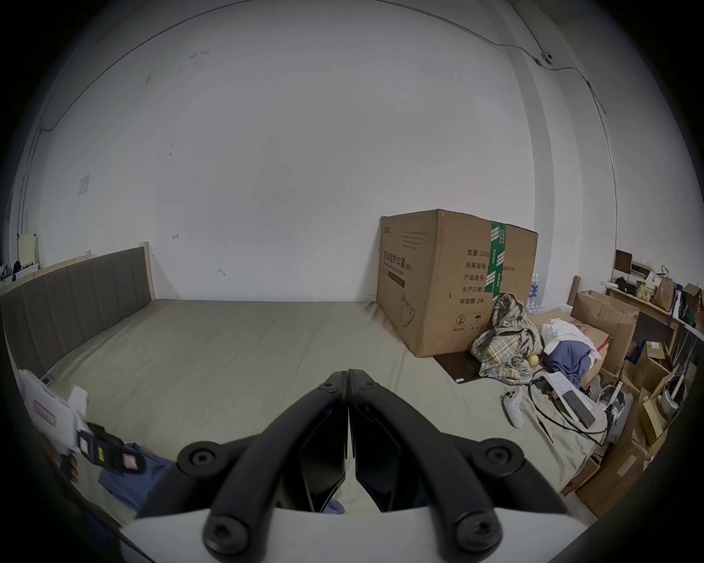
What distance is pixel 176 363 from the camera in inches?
19.32

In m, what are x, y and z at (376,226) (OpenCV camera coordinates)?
(0.135, -0.318, 1.154)

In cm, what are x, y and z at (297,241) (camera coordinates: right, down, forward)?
(-30.3, -22.5, 110.7)

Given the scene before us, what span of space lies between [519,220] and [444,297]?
1380 millimetres

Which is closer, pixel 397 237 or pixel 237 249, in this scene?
pixel 397 237

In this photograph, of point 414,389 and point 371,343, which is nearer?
point 414,389

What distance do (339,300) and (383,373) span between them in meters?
0.684

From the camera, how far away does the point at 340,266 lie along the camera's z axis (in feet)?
3.874

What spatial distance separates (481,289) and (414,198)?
0.723 metres

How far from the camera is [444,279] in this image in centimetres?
61.5

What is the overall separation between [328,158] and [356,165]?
0.159 m

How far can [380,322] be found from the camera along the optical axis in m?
0.955

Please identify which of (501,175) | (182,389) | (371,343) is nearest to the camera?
(182,389)

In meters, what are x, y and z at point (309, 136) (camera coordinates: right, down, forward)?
(-0.239, -0.809, 0.960)

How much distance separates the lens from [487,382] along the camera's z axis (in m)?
0.512

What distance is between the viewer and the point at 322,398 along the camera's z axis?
0.076 m

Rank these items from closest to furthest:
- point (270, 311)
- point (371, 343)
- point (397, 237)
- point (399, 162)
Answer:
1. point (371, 343)
2. point (397, 237)
3. point (270, 311)
4. point (399, 162)

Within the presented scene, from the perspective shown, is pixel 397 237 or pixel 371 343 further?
pixel 397 237

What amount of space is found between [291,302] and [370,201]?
724mm

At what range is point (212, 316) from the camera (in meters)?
0.860

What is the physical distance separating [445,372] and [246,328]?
786 mm

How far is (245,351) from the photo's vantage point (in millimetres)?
639

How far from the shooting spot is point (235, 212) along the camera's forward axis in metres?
1.006
